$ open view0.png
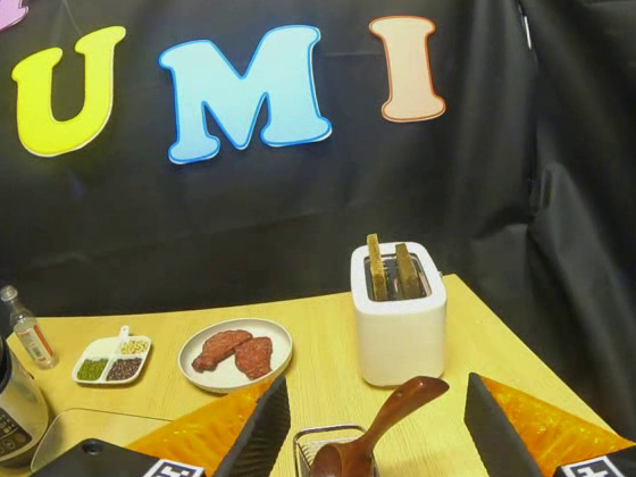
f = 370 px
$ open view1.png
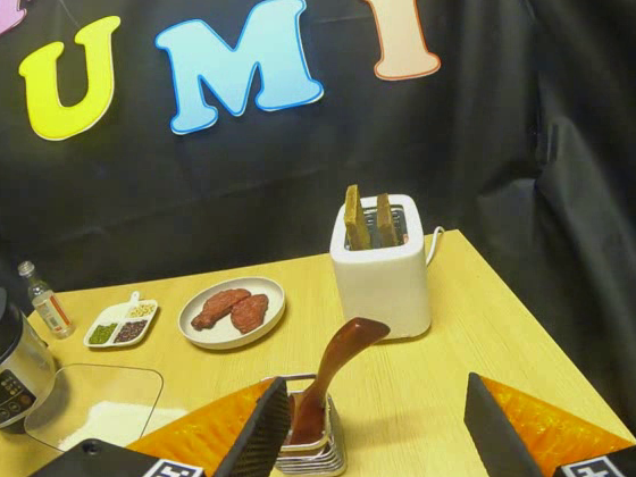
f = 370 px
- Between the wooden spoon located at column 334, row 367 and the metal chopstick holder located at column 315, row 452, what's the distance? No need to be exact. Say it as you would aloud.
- ten centimetres
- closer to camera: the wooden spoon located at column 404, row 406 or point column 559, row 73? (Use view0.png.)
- the wooden spoon located at column 404, row 406
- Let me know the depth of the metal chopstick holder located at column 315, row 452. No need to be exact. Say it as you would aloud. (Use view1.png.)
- twenty-seven centimetres
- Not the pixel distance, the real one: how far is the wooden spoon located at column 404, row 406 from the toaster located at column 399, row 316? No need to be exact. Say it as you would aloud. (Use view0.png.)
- eighteen centimetres
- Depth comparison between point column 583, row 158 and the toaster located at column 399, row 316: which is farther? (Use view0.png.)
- point column 583, row 158
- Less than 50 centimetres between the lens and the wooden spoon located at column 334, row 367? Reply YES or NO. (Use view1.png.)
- YES
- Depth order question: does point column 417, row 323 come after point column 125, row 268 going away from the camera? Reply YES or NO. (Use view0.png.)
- NO
